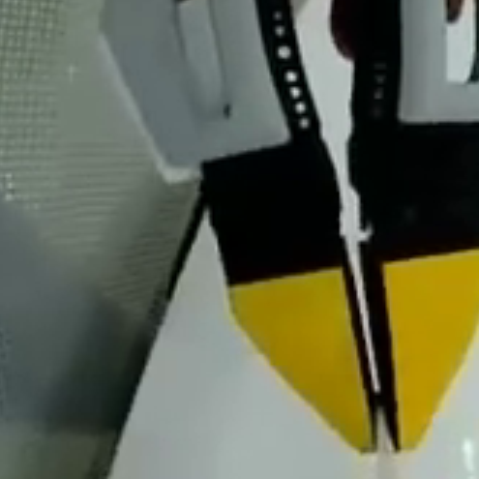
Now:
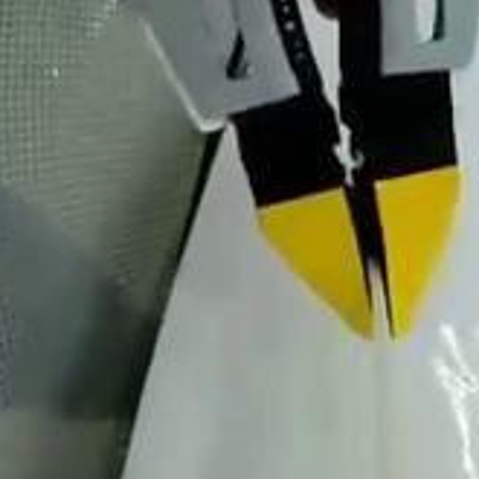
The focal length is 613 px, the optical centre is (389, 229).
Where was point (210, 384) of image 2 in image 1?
[195, 417]
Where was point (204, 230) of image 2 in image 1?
[201, 261]
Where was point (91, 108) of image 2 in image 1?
[98, 129]
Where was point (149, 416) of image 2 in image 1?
[133, 440]
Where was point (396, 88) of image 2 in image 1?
moved
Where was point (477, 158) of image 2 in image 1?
out of view
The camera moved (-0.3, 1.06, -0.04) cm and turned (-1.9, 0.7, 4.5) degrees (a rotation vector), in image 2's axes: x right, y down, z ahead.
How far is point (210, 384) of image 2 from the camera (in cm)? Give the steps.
Match in image 1: (195, 417)
Lens distortion: too large to triangulate
Depth by eye: about 20.4 cm
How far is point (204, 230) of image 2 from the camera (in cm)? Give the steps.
Match in image 1: (201, 261)
Lens distortion: too large to triangulate
Depth by eye: about 23.9 cm
